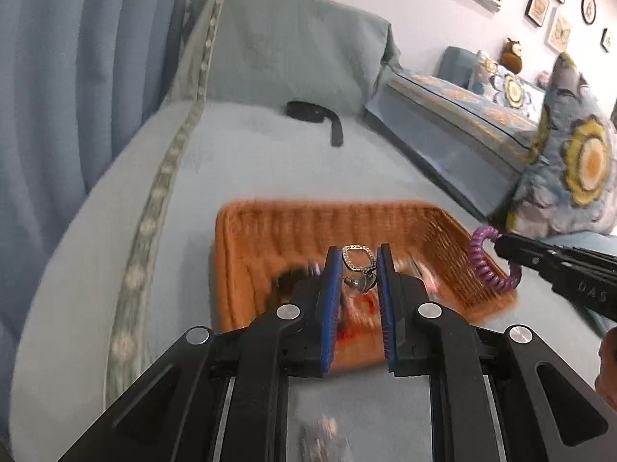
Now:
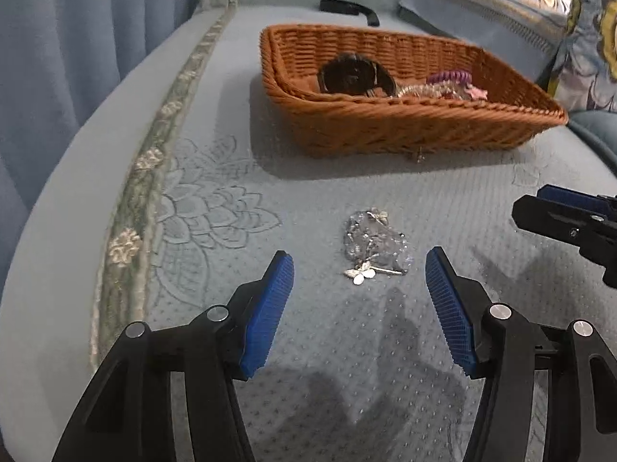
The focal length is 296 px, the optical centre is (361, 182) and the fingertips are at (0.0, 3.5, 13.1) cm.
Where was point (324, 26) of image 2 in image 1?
[281, 202]
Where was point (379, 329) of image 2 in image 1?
out of view
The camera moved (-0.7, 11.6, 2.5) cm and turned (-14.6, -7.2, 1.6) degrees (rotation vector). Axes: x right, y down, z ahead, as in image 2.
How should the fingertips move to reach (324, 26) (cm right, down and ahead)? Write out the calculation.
In image 1: (281, 202)
Lens distortion: too large to triangulate
Depth by eye ≈ 29.1 cm
Right of the camera ≈ -4.0 cm
Down from the camera ≈ -17.2 cm
From the fingertips = (right, down, depth) - fingertips = (-4.0, -17.2, 29.1) - (0.0, 3.5, 13.1) = (-4.0, -20.7, 16.0) cm
Would closing now pinch that exact spot? no
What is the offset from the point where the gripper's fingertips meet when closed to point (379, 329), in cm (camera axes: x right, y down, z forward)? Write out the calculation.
In image 1: out of view, so can't triangulate
Depth by eye ≈ 13.2 cm
Right of the camera ≈ 0.9 cm
Down from the camera ≈ 7.2 cm
From the fingertips = (right, down, depth) - fingertips = (0.9, 7.2, 13.2) - (0.0, 3.5, 13.1) = (0.9, 3.7, 0.1) cm
Would closing now pinch that exact spot? no
